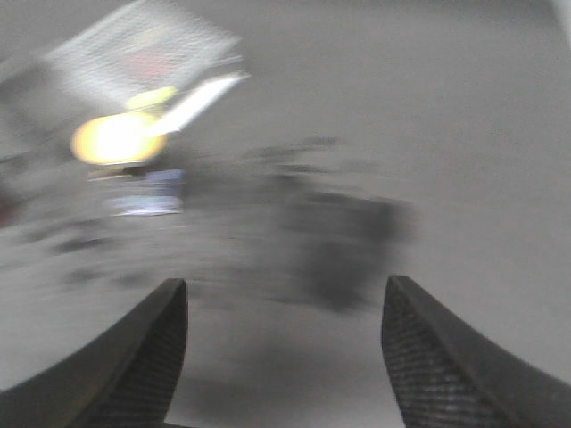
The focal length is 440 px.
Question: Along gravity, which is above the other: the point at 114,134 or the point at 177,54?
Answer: The point at 114,134

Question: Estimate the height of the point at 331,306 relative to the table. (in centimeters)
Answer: About 0.0 cm

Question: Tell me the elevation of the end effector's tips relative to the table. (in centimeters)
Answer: About 17.3 cm

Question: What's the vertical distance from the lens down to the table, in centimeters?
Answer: About 29.1 cm

